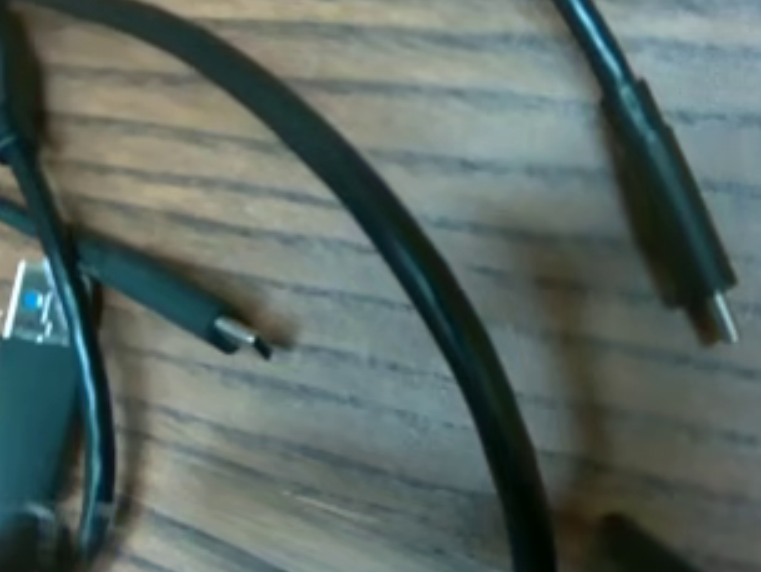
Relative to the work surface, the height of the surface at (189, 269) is 0.0 centimeters.
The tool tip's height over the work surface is 2.9 centimeters.
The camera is 12.2 centimeters above the work surface.
